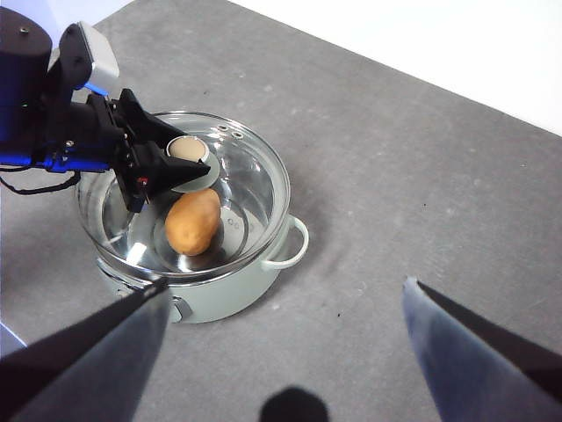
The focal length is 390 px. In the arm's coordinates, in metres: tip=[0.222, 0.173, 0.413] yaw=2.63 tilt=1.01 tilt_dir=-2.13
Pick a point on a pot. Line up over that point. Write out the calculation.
Pot: pixel (255, 280)
Where the gripper would land: below the image
Gap right in the image ≈ -0.014 m
Gap up in the image ≈ 0.152 m
Image right, in the arm's axes = (cos(yaw), sin(yaw)) = (cos(2.63), sin(2.63)) = (-0.872, 0.490)
Image up, in the arm's axes = (-sin(yaw), cos(yaw)) = (-0.490, -0.872)
Move = gap right × image right + gap up × image up = -0.014 × (-0.872, 0.490) + 0.152 × (-0.490, -0.872) = (-0.062, -0.139) m
Goal = tip + move = (0.222, 0.173) + (-0.062, -0.139) = (0.160, 0.034) m
Length of the move = √((-0.062)² + (-0.139)²) = 0.152 m
Lined up already (within 0.02 m)? 0.152 ≥ 0.02, so no
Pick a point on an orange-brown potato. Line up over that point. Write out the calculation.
Orange-brown potato: pixel (193, 222)
Where the gripper would land: below the image
Gap right in the image ≈ -0.094 m
Gap up in the image ≈ 0.220 m
Image right, in the arm's axes = (cos(yaw), sin(yaw)) = (cos(2.63), sin(2.63)) = (-0.872, 0.490)
Image up, in the arm's axes = (-sin(yaw), cos(yaw)) = (-0.490, -0.872)
Move = gap right × image right + gap up × image up = -0.094 × (-0.872, 0.490) + 0.220 × (-0.490, -0.872) = (-0.026, -0.238) m
Goal = tip + move = (0.222, 0.173) + (-0.026, -0.238) = (0.196, -0.065) m
Length of the move = √((-0.026)² + (-0.238)²) = 0.239 m
Lined up already (within 0.02 m)? 0.239 ≥ 0.02, so no
